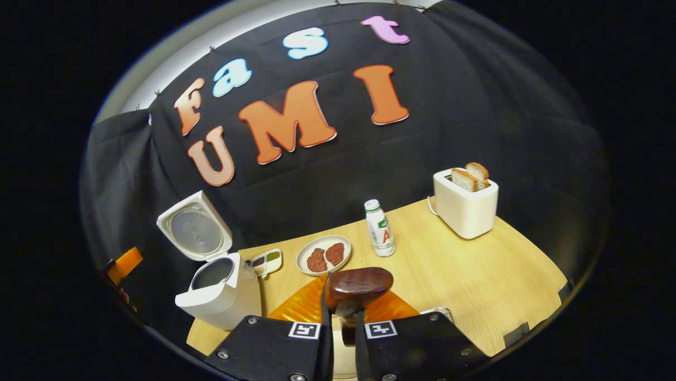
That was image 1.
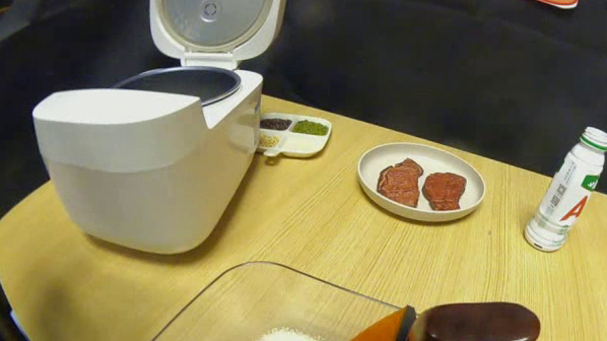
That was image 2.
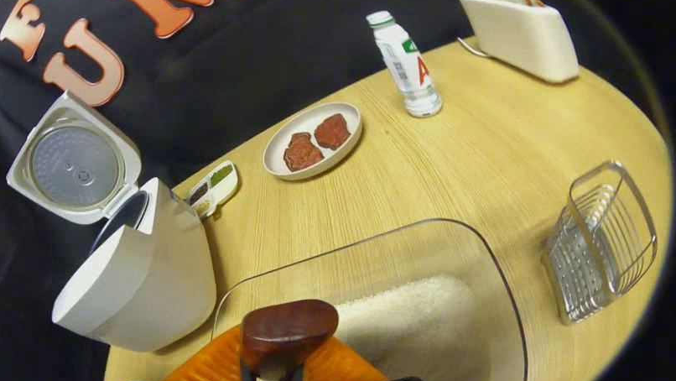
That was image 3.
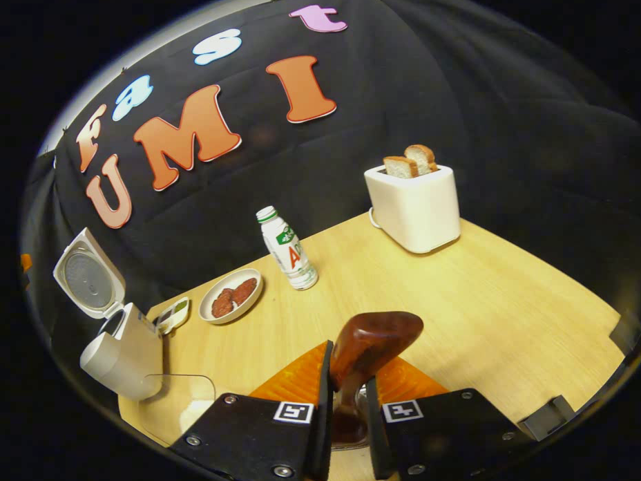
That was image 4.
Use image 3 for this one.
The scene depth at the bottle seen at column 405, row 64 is 13 inches.
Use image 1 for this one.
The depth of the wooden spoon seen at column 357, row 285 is 3 inches.
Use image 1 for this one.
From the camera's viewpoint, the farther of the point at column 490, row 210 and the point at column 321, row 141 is the point at column 321, row 141.
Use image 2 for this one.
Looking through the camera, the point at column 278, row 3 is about 15 inches away.
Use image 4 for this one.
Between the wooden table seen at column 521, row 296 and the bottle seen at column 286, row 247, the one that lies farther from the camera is the bottle.
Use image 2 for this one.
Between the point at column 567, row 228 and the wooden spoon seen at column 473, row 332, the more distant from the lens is the point at column 567, row 228.
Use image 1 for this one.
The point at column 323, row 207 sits 32 inches from the camera.
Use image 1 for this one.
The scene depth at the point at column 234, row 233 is 36 inches.
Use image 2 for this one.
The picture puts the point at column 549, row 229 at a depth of 12 inches.
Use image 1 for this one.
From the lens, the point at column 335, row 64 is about 21 inches away.
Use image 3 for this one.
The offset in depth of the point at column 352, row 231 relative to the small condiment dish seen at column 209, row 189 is -10 inches.
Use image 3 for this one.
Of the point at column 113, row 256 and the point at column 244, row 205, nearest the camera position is the point at column 113, row 256.
